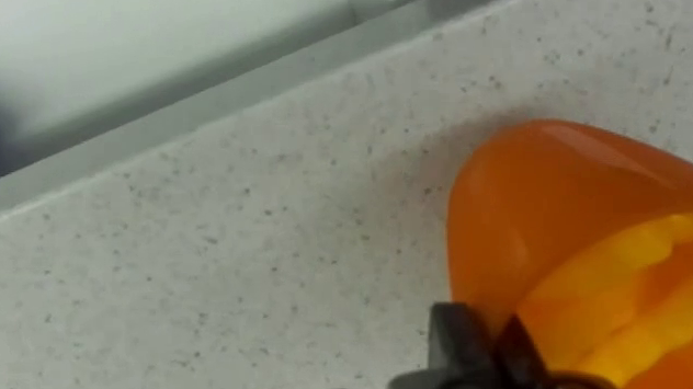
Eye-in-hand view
Please estimate how far the spot at pixel (x=128, y=302) lies from the spot at pixel (x=386, y=86). (Unit: mm)
=> 103 millimeters
Depth-wise, the spot at pixel (x=188, y=67) or the spot at pixel (x=553, y=4): which comes first?
=> The spot at pixel (x=553, y=4)
Say the depth of the spot at pixel (x=345, y=352). (Unit: mm)
=> 271 millimeters
What is the distance between the camera and the spot at pixel (x=386, y=86) (mm)?
=> 233 millimeters
